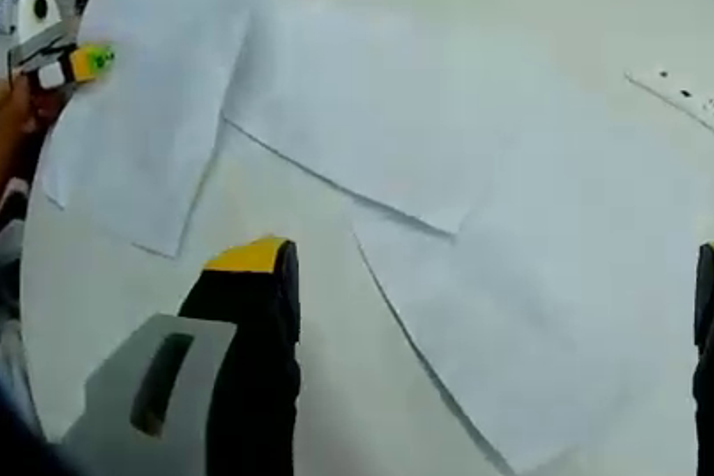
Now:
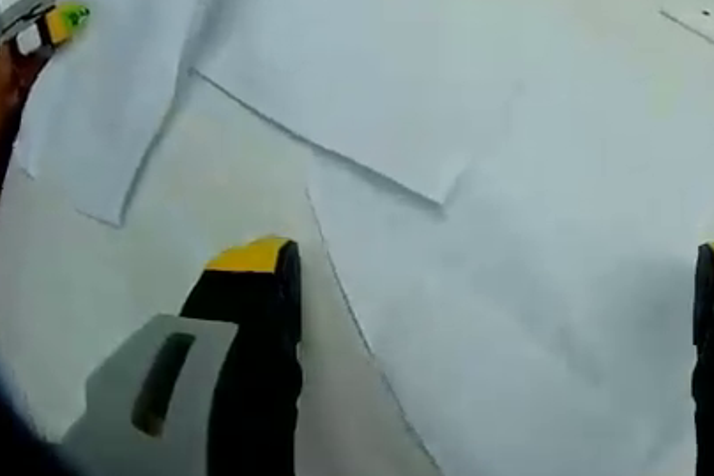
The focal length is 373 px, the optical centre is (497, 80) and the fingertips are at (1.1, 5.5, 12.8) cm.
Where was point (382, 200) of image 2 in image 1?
[410, 235]
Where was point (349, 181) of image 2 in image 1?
[378, 221]
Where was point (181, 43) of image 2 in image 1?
[217, 96]
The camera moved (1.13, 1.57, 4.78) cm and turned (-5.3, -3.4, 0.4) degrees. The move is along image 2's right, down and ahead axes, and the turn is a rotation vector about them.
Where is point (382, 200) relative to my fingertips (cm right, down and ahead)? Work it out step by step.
Match in image 1: (410, 235)
Lens distortion: large, but it has little effect on this depth
With the camera's turn undone = (410, 235) rotated by (5.3, 3.4, -0.4) degrees = (436, 195)
Parallax in x = 436 - 382 = 54 px
Pixels from centre = 436 - 497 = -61 px
Depth = (focal length * move right - pixels from centre * move ahead) / parallax = (373 * 1.13 - (-61) * 4.78) / 54 = (421.49 - (-291.58)) / 54 = 713.07 / 54 = 13.2 cm
Right of the camera ≈ -4.4 cm
Down from the camera ≈ 4.6 cm
Offset = (right, down, depth) - fingertips = (-4.4, 4.6, 13.2) - (1.1, 5.5, 12.8) = (-5.5, -0.9, 0.4) cm
Is that point where the fingertips would close? no
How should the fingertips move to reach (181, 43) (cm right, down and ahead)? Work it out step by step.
Match in image 1: (217, 96)
Lens distortion: too large to triangulate
Depth by eye ≈ 17.2 cm
Right of the camera ≈ -20.1 cm
Down from the camera ≈ -2.4 cm
Offset = (right, down, depth) - fingertips = (-20.1, -2.4, 17.2) - (1.1, 5.5, 12.8) = (-21.2, -7.9, 4.4) cm
Is that point where the fingertips would close? no
